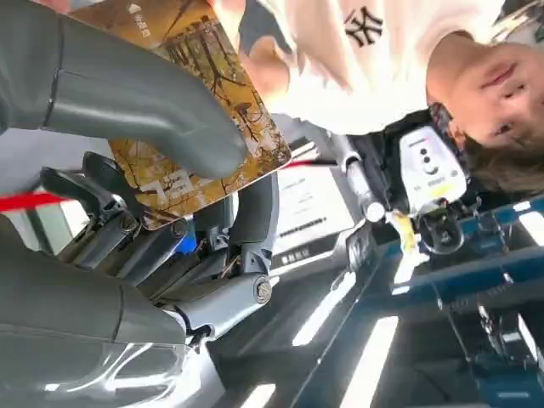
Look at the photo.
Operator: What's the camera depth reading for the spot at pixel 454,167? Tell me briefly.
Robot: Maybe 171 centimetres.
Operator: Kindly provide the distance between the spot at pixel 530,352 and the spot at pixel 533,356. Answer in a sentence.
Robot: They're about 2 centimetres apart.
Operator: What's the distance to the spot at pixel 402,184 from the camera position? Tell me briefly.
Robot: Roughly 174 centimetres from the viewpoint.
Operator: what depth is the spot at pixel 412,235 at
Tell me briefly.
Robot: Looks like 183 centimetres.
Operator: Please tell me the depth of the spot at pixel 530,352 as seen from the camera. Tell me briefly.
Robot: About 170 centimetres.
